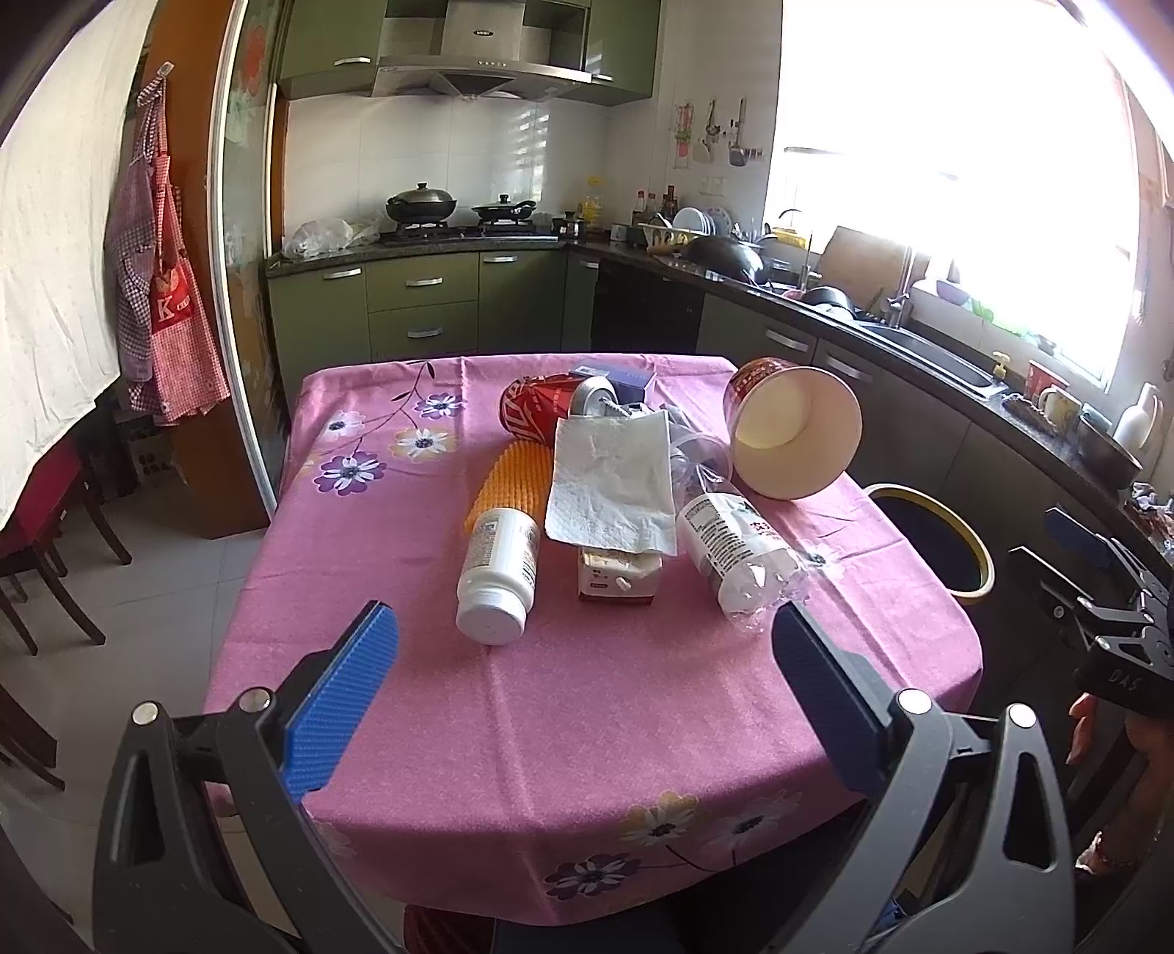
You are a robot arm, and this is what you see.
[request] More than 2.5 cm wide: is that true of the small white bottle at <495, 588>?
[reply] yes
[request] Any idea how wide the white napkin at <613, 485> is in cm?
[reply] about 8.9 cm
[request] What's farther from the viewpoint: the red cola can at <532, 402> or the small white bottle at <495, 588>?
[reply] the red cola can
